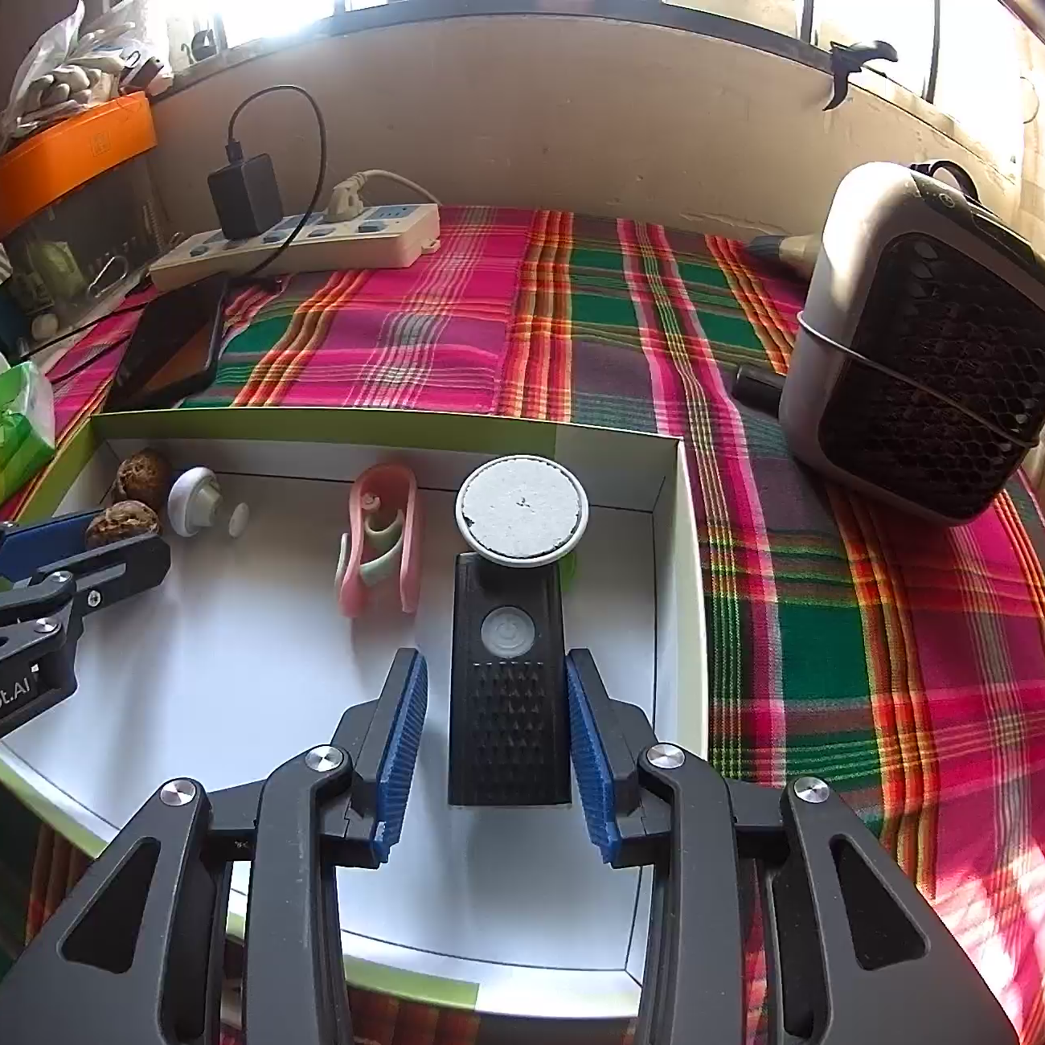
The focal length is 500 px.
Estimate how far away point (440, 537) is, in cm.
15.7
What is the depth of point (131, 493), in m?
0.15
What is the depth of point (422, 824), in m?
0.11
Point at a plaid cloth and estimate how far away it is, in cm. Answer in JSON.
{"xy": [904, 661], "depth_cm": 12.3}
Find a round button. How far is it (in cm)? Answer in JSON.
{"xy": [507, 633], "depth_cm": 11.5}
